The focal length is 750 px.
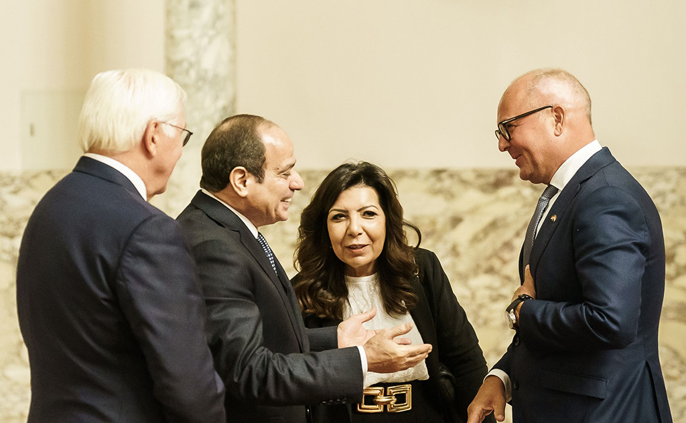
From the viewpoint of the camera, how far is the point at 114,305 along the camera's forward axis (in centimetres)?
206

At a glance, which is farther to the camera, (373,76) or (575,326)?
(373,76)

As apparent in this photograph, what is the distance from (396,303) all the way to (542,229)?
0.98 meters

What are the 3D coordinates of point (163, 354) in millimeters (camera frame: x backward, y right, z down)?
(-2033, -488, 389)

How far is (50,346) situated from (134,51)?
15.2ft

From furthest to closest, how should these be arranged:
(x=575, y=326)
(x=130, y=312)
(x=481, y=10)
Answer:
(x=481, y=10), (x=575, y=326), (x=130, y=312)

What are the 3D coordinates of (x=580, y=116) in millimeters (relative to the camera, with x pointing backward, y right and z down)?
(-3033, 962, -382)

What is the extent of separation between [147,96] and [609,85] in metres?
4.27

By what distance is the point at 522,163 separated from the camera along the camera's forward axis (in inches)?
123

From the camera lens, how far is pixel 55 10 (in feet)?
20.6

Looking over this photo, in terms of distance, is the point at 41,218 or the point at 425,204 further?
the point at 425,204

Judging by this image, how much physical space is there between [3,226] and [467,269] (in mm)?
3804

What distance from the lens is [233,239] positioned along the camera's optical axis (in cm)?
273

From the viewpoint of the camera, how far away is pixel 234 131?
9.66ft

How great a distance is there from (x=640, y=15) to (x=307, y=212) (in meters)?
3.26

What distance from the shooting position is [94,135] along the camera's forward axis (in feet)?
7.27

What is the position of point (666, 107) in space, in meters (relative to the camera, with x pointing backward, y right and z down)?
(-5.53, 2.39, -0.77)

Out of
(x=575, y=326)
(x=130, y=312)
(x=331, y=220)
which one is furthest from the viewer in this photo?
(x=331, y=220)

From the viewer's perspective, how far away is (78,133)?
231cm

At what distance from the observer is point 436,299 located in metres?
3.79

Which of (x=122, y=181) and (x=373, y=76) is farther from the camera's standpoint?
(x=373, y=76)

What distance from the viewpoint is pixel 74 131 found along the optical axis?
20.9 ft

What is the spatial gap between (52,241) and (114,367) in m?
0.39
